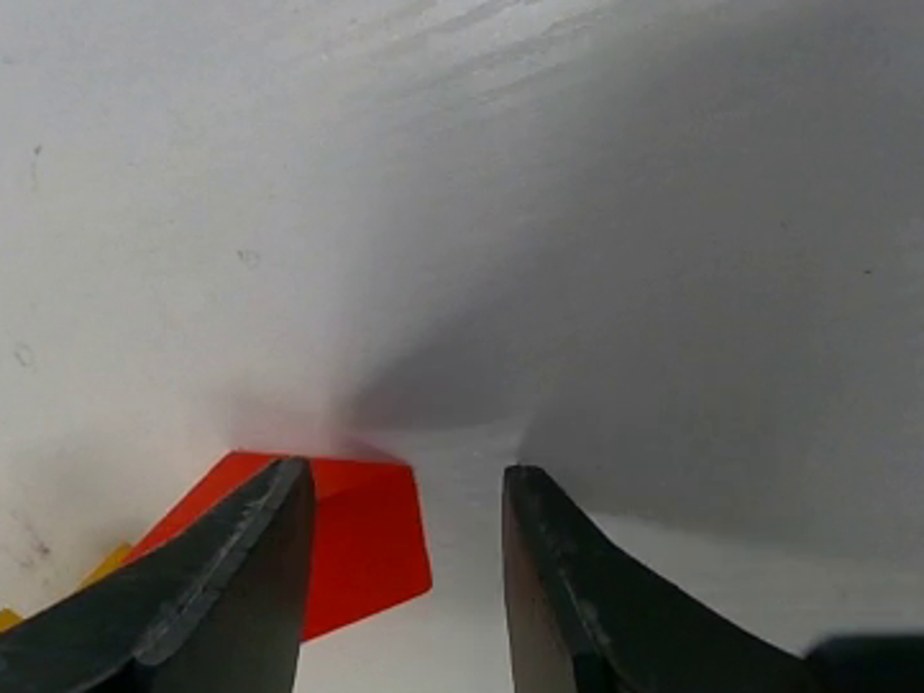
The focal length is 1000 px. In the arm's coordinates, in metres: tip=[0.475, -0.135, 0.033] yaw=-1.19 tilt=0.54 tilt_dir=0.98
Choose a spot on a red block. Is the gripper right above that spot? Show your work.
Red block: pixel (369, 556)
Going straight down, the gripper lands at: (422, 459)
Gap right in the image ≈ -0.006 m
Gap up in the image ≈ -0.014 m
Image right, in the arm's axes = (cos(yaw), sin(yaw)) = (cos(-1.19), sin(-1.19)) = (0.372, -0.928)
Image up, in the arm's axes = (-sin(yaw), cos(yaw)) = (0.928, 0.372)
Move = gap right · image right + gap up · image up = -0.006 · (0.372, -0.928) + (-0.014) · (0.928, 0.372) = (-0.015, 0.000) m
Goal = tip + move = (0.475, -0.135) + (-0.015, 0.000) = (0.460, -0.135) m
Length of the move = √((-0.015)² + 0.000²) = 0.015 m
Lined up (within 0.02 m)? 0.015 < 0.02, so yes
